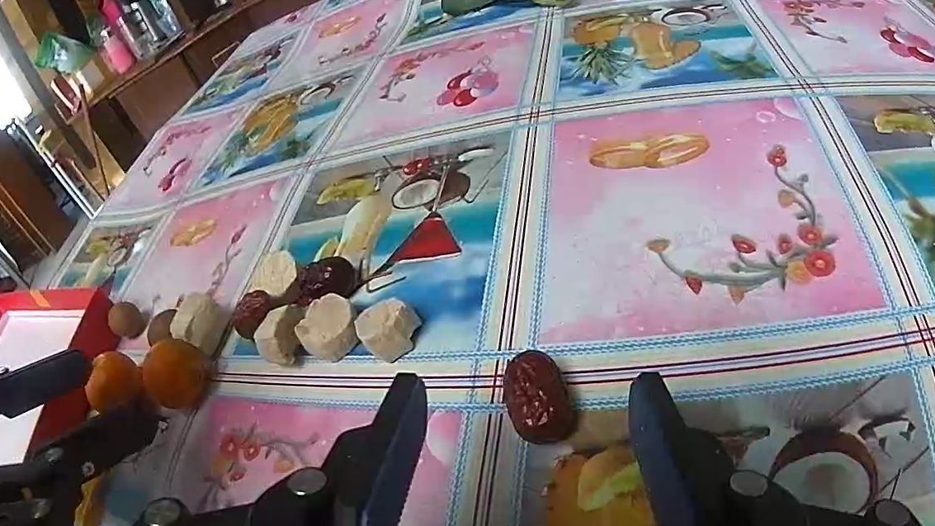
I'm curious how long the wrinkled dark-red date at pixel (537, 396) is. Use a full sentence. From one end to the other, the wrinkled dark-red date at pixel (537, 396) is roughly 29 mm.
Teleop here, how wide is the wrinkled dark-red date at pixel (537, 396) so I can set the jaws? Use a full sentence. The wrinkled dark-red date at pixel (537, 396) has a width of 20 mm.
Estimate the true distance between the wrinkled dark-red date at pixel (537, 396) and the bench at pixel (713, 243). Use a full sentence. The estimated distance from the bench at pixel (713, 243) to the wrinkled dark-red date at pixel (537, 396) is 87 mm.
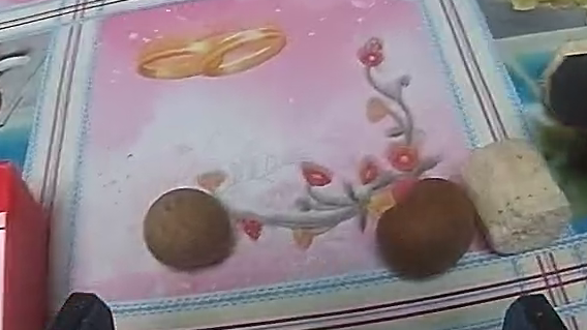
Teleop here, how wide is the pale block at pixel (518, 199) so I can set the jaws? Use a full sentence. The pale block at pixel (518, 199) has a width of 22 mm.
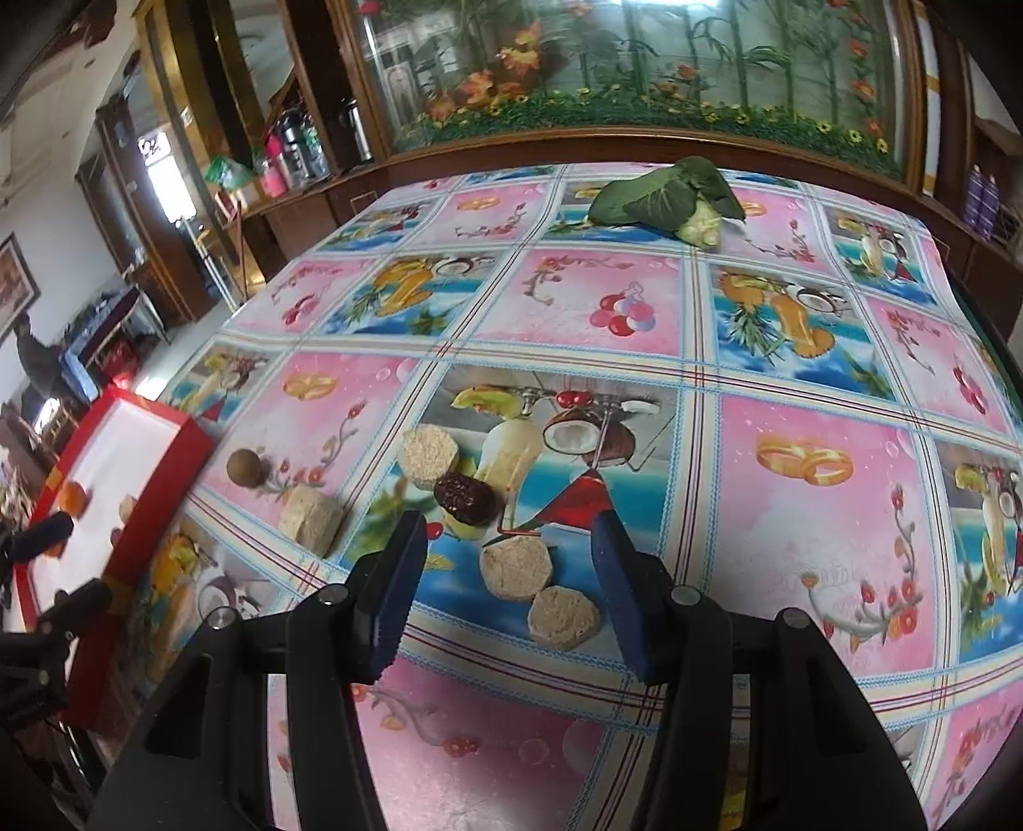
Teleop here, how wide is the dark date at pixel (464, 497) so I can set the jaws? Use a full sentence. The dark date at pixel (464, 497) has a width of 18 mm.
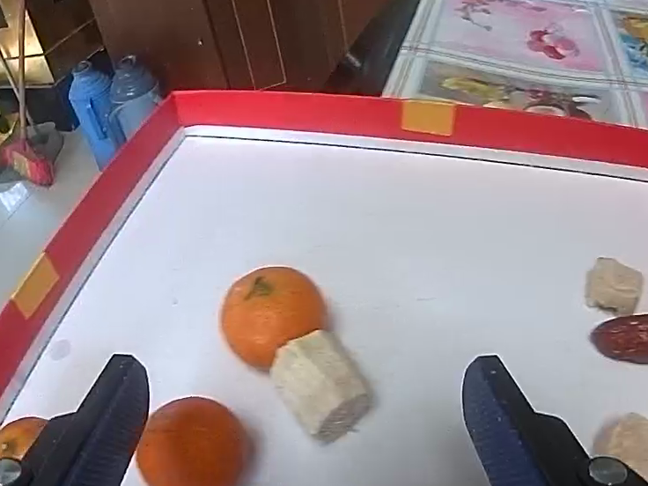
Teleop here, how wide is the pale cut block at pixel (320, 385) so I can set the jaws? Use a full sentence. The pale cut block at pixel (320, 385) has a width of 24 mm.
